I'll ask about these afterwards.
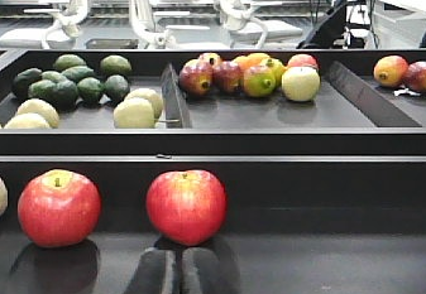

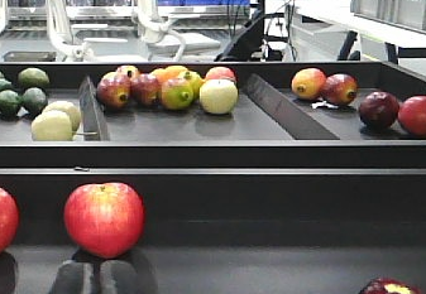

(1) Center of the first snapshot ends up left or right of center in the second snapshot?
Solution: Left
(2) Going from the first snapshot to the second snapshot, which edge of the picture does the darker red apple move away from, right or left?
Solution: Right
